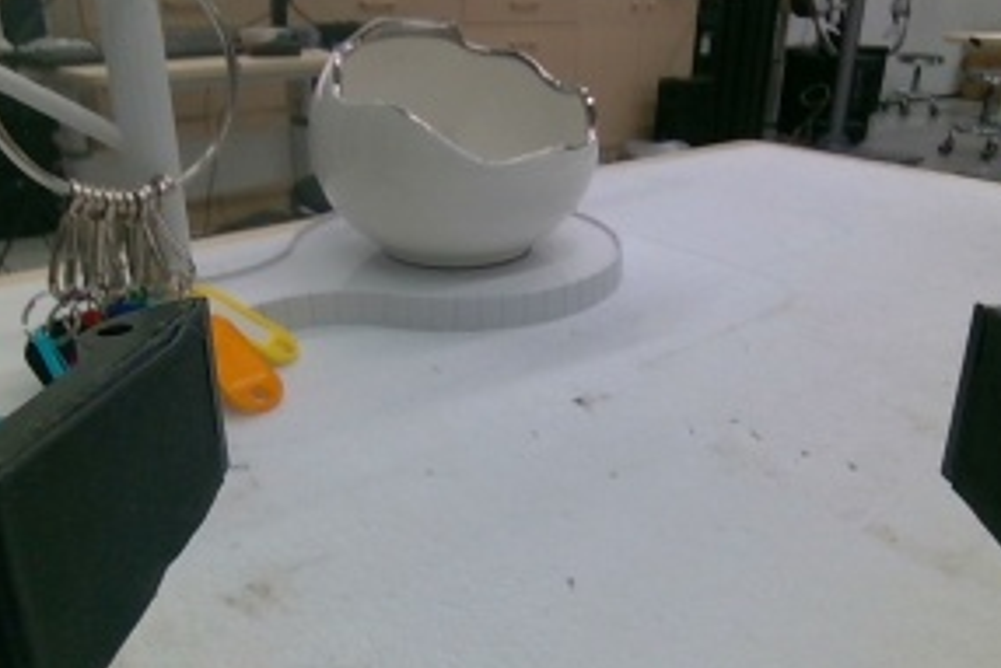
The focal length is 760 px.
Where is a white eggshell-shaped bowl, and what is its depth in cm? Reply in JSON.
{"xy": [484, 120], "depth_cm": 40.6}
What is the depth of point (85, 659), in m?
0.062
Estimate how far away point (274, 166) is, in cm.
206.1
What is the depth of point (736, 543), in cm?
20.2
